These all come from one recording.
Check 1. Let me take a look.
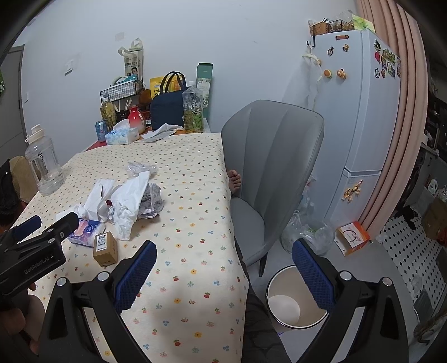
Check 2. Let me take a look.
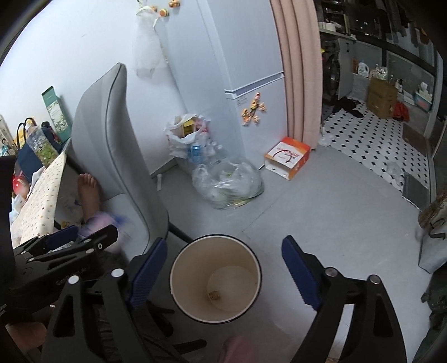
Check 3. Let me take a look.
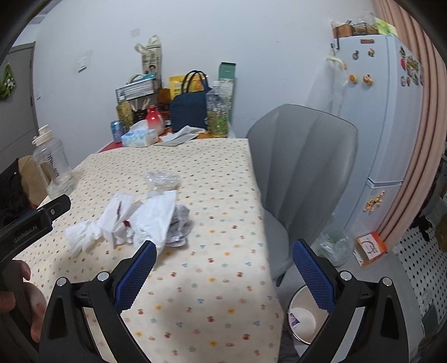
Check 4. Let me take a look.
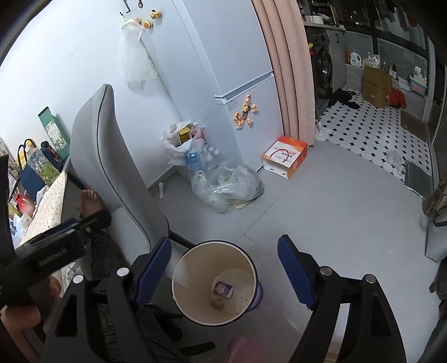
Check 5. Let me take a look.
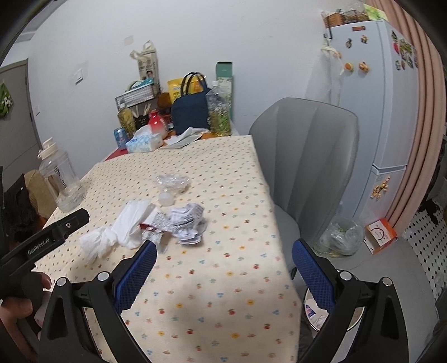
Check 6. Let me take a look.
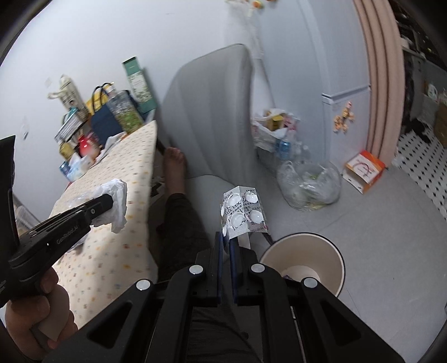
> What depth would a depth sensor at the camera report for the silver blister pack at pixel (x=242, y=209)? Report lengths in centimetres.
11.7 cm
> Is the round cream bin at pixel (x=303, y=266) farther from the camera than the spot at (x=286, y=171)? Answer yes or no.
no
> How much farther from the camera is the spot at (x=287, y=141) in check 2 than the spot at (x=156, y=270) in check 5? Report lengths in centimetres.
87.2 cm
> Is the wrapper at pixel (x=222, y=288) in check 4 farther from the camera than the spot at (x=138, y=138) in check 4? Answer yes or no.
no
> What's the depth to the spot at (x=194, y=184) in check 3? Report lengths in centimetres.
38.8 cm
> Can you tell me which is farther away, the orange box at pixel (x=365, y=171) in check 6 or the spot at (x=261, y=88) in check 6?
the spot at (x=261, y=88) in check 6
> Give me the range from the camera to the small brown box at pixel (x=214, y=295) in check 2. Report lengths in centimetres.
54.4 cm
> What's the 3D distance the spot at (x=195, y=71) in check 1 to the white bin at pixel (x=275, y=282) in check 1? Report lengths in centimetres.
118.7 cm
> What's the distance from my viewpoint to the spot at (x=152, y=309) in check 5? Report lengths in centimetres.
17.3 cm
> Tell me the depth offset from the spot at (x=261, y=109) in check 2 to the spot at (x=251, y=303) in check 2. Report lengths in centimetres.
-51.9 cm
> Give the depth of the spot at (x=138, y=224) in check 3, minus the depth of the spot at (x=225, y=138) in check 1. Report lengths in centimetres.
-52.5 cm
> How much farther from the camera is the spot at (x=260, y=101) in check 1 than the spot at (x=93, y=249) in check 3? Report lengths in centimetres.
44.5 cm
